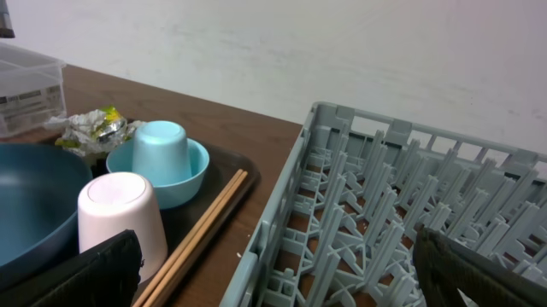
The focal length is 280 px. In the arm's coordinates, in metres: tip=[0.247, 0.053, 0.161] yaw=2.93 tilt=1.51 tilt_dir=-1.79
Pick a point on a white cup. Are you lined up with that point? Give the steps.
White cup: at (118, 208)
Spot straight below the gripper: below the image
Gap right in the image ~ -0.109 m
Gap up in the image ~ 0.098 m
Image right, in the arm's axes = (cos(yaw), sin(yaw)) = (cos(2.93), sin(2.93)) = (-0.978, 0.210)
Image up, in the arm's axes = (-sin(yaw), cos(yaw)) = (-0.210, -0.978)
Move = gap right * image right + gap up * image up = -0.109 * (-0.978, 0.210) + 0.098 * (-0.210, -0.978) = (0.086, -0.119) m
New position = tip + move = (0.247, 0.053) + (0.086, -0.119) = (0.333, -0.066) m
Length of the move = sqrt(0.086**2 + (-0.119)**2) = 0.147 m
Lined up (within 0.02 m)? 0.147 >= 0.02, so no
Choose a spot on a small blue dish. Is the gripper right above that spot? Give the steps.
Small blue dish: at (173, 194)
Spot straight below the gripper: below the image
Gap right in the image ~ -0.097 m
Gap up in the image ~ 0.190 m
Image right, in the arm's axes = (cos(yaw), sin(yaw)) = (cos(2.93), sin(2.93)) = (-0.978, 0.210)
Image up, in the arm's axes = (-sin(yaw), cos(yaw)) = (-0.210, -0.978)
Move = gap right * image right + gap up * image up = -0.097 * (-0.978, 0.210) + 0.190 * (-0.210, -0.978) = (0.055, -0.206) m
New position = tip + move = (0.247, 0.053) + (0.055, -0.206) = (0.302, -0.153) m
Length of the move = sqrt(0.055**2 + (-0.206)**2) = 0.213 m
Lined up (within 0.02 m)? 0.213 >= 0.02, so no
